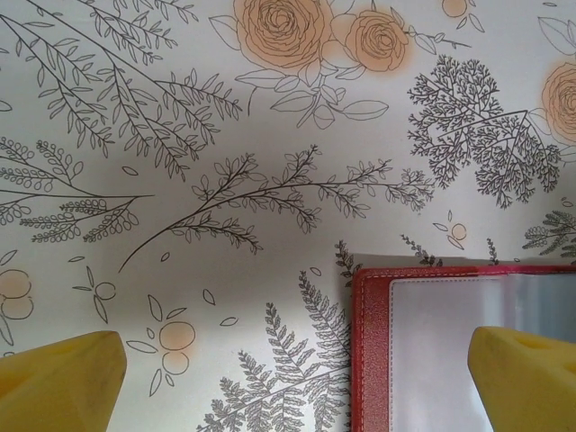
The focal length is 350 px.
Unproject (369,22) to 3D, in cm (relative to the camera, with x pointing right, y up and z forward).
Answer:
(3.3, 8.3, 14.8)

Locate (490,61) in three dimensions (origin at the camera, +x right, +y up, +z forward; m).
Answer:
(0.092, 0.072, 0.160)

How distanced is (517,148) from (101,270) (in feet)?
0.609

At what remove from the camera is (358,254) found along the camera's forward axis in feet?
0.478

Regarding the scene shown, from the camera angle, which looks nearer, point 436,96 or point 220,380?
point 220,380

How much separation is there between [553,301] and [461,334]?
5.1 cm

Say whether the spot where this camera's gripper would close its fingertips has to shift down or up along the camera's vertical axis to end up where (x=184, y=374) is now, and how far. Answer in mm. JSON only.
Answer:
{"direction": "down", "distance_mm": 25}

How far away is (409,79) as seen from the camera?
0.152 meters

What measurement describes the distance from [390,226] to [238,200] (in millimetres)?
64

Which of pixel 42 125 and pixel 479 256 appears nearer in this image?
pixel 42 125

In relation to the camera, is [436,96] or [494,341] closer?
[494,341]

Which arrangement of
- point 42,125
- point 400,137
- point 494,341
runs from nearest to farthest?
point 494,341
point 42,125
point 400,137

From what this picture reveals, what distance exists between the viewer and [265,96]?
0.139m

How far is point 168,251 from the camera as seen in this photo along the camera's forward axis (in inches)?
5.13

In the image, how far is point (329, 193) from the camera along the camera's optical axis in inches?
5.65

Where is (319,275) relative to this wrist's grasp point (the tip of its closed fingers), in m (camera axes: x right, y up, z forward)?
(0.010, 0.010, 0.048)

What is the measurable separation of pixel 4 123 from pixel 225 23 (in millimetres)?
86

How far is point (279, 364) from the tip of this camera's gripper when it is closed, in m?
0.051

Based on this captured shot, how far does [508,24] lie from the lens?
0.534 ft

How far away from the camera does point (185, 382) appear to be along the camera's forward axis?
0.131 meters

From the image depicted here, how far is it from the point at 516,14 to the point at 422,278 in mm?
132

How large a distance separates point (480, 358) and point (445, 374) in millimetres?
70

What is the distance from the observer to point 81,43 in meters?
0.125

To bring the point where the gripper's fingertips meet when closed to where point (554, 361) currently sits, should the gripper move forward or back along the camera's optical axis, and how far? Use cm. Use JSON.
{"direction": "back", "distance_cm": 2.2}

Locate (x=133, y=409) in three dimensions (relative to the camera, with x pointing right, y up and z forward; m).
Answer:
(-0.058, -0.071, 0.127)

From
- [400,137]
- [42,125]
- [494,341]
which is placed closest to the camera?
[494,341]

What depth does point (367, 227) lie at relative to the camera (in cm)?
14.7
